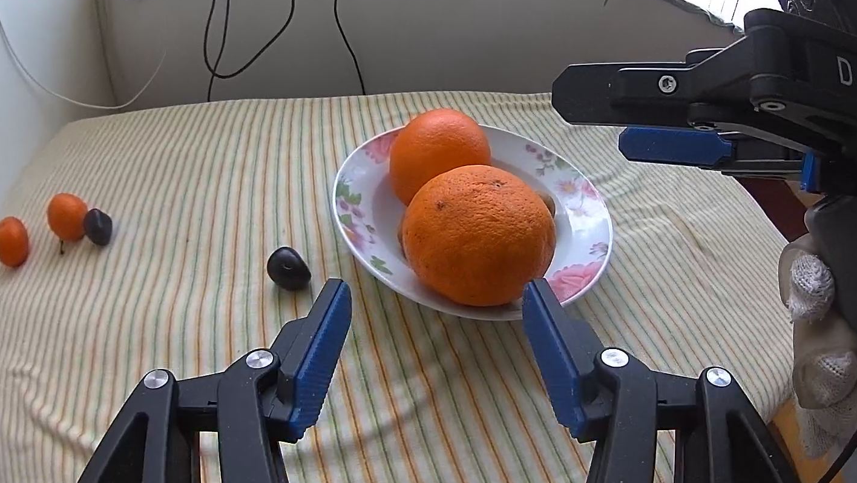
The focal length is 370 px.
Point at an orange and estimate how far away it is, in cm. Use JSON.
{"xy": [476, 231], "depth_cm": 14.8}
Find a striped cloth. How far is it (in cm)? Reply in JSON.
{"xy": [436, 459], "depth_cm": 13.1}
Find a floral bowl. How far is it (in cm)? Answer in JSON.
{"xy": [368, 212], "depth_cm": 22.1}
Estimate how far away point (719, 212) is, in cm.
30.7
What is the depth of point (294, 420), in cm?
6.1
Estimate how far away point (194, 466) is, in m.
0.050
